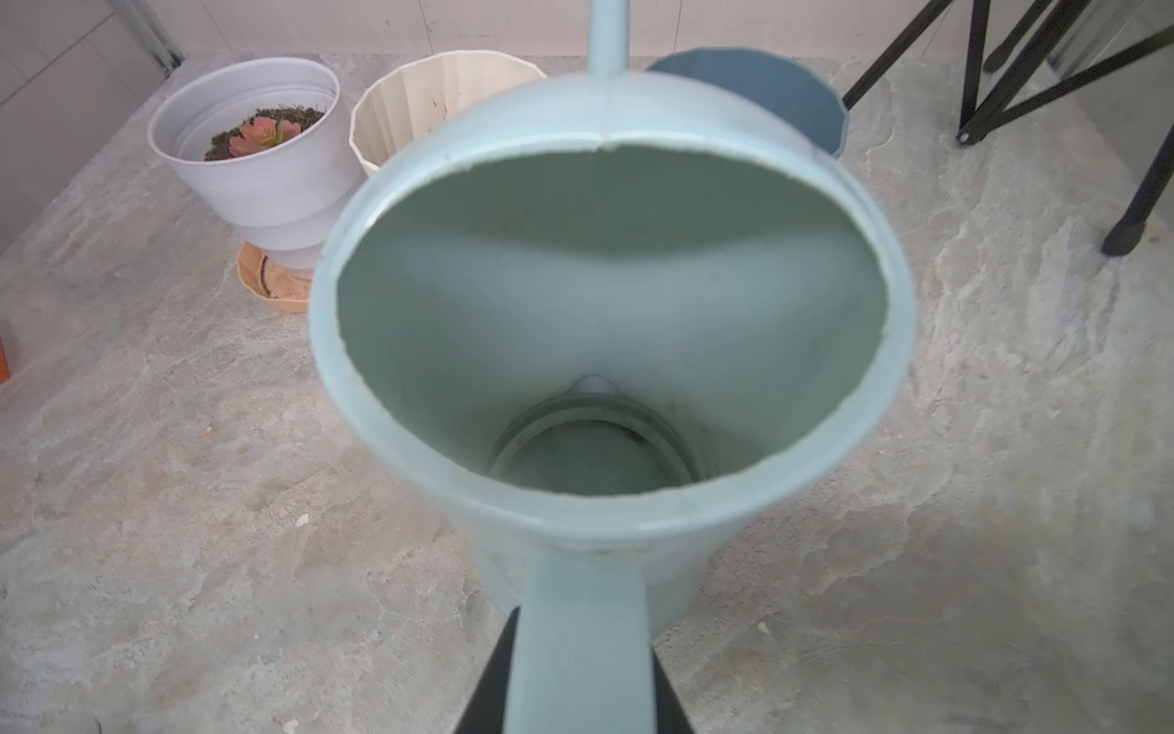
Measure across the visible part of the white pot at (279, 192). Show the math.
Real size ≈ 12.1 cm
Opposite edges: (215, 211), (339, 84)
Size in the image = √((339 - 215)² + (211 - 84)²) = 177 px
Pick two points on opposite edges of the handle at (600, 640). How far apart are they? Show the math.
Real size ≈ 1.8 cm
Opposite edges: (516, 640), (649, 640)
Size in the image = 649 - 516 = 133 px
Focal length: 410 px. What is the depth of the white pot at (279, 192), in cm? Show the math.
Distance = focal length · real size / size in the image = 410 · 12.1 / 177 = 28.0 cm
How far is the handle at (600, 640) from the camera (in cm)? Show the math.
Distance = focal length · real size / size in the image = 410 · 1.8 / 133 = 5.5 cm
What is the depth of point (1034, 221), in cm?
36.4
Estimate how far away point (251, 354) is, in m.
0.347
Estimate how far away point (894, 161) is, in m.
0.406
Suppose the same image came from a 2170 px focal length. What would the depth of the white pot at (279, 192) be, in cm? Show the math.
Distance = focal length · real size / size in the image = 2170 · 12.1 / 177 = 148.3 cm
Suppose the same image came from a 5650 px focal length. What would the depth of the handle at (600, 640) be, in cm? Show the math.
Distance = focal length · real size / size in the image = 5650 · 1.8 / 133 = 76.5 cm
